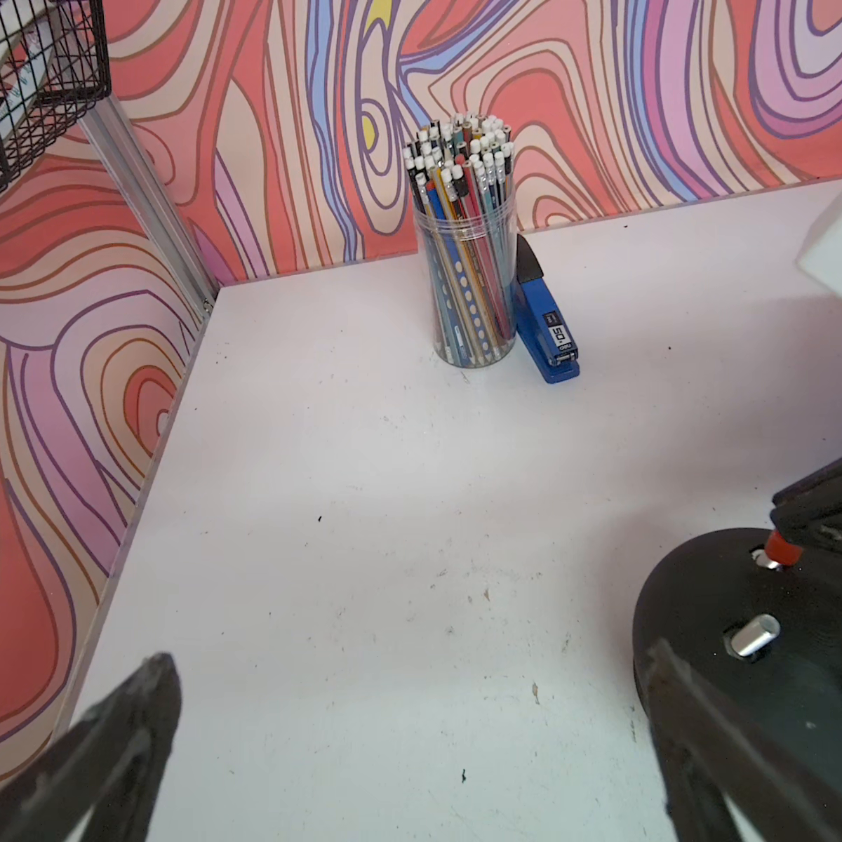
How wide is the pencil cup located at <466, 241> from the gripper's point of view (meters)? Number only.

0.079

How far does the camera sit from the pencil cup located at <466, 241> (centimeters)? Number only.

36.8

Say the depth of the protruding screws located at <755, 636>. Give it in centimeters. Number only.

19.6

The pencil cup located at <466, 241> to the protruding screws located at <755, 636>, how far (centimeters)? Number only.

29.0

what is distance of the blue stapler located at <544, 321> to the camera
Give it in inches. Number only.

17.0

